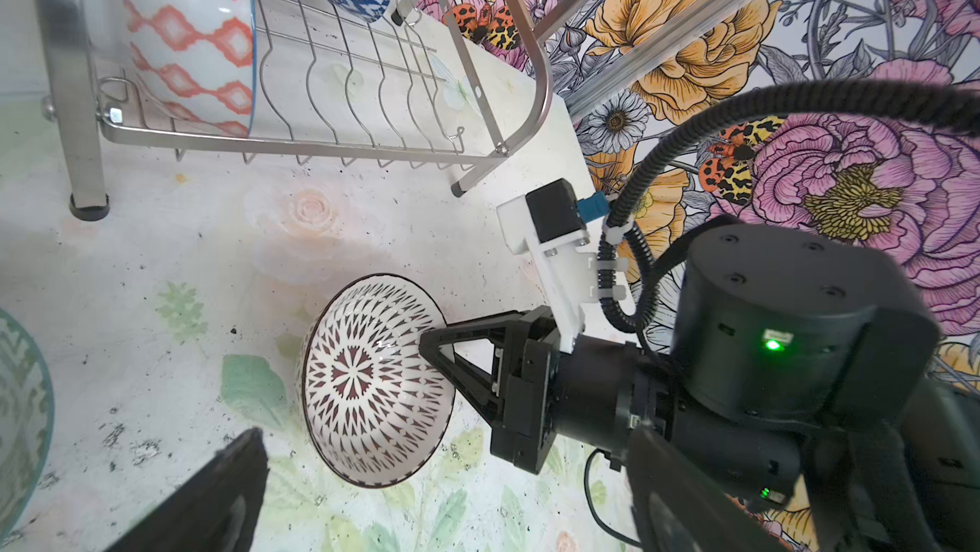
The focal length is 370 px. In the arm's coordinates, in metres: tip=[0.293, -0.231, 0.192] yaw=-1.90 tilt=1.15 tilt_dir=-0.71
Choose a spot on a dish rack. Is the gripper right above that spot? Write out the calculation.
Dish rack: pixel (65, 68)
Spot straight below the gripper: (245, 470)
Offset right in the image: about -0.119 m
Offset up in the image: about 0.114 m
Image right, in the arm's axes = (cos(yaw), sin(yaw)) = (cos(-1.90), sin(-1.90)) = (-0.323, -0.946)
Image up, in the arm's axes = (-sin(yaw), cos(yaw)) = (0.946, -0.323)
Move = offset right * image right + offset up * image up = -0.119 * (-0.323, -0.946) + 0.114 * (0.946, -0.323) = (0.146, 0.076) m
New position = tip + move = (0.293, -0.231) + (0.146, 0.076) = (0.439, -0.155) m
Length of the move = sqrt(0.146^2 + 0.076^2) = 0.165 m
Lined up (within 0.02 m)? 0.165 >= 0.02, so no
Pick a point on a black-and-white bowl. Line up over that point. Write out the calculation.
Black-and-white bowl: pixel (378, 380)
Spot straight below the gripper: (245, 470)
Offset right in the image: about 0.072 m
Offset up in the image: about 0.054 m
Image right, in the arm's axes = (cos(yaw), sin(yaw)) = (cos(-1.90), sin(-1.90)) = (-0.323, -0.946)
Image up, in the arm's axes = (-sin(yaw), cos(yaw)) = (0.946, -0.323)
Move = offset right * image right + offset up * image up = 0.072 * (-0.323, -0.946) + 0.054 * (0.946, -0.323) = (0.028, -0.086) m
New position = tip + move = (0.293, -0.231) + (0.028, -0.086) = (0.321, -0.317) m
Length of the move = sqrt(0.028^2 + (-0.086)^2) = 0.090 m
Lined up before moving (within 0.02 m)? 0.090 >= 0.02, so no
